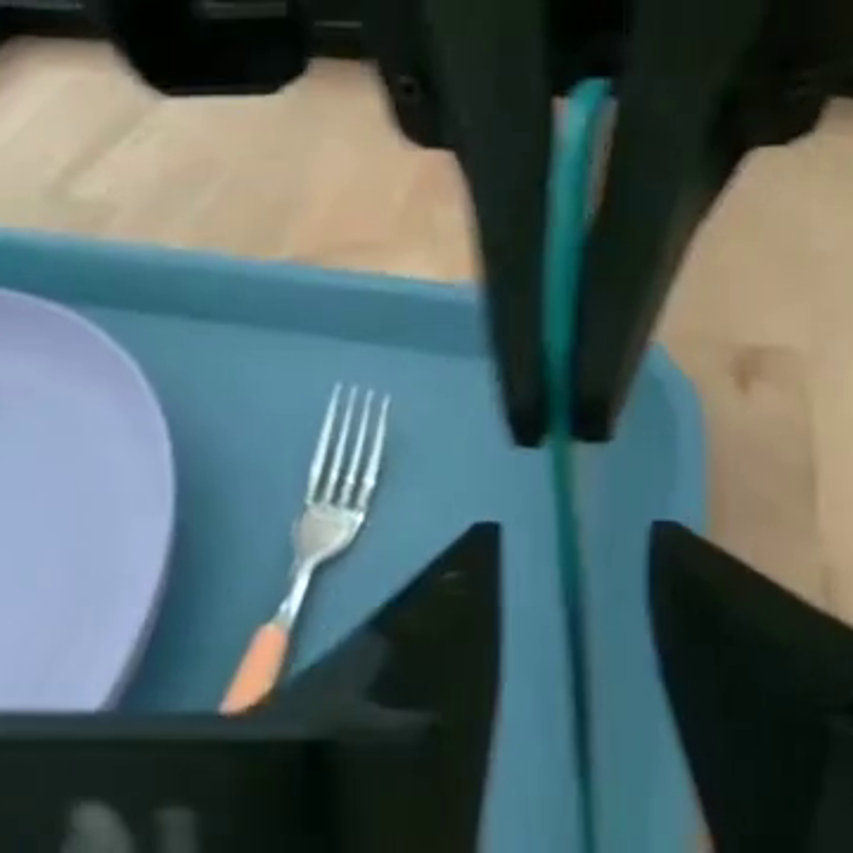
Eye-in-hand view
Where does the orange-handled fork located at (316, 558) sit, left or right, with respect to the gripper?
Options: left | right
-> left
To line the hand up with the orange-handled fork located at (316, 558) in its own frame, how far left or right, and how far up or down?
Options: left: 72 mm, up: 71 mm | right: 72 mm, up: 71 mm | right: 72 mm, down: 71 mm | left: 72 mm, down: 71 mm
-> left: 72 mm, down: 71 mm
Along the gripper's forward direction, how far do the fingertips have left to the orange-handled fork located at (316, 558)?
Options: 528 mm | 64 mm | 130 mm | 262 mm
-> 130 mm
